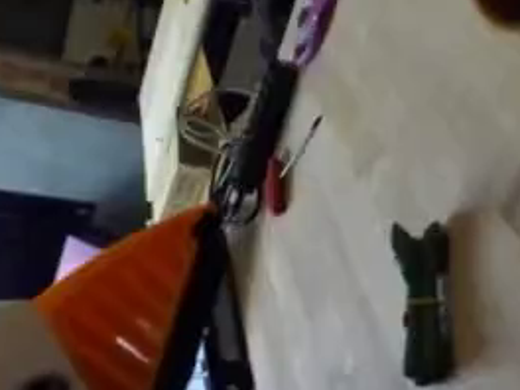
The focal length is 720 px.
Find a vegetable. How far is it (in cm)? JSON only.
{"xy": [426, 302], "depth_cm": 44.4}
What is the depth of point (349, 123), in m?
0.667
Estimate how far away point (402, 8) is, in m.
0.607
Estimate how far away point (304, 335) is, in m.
0.661
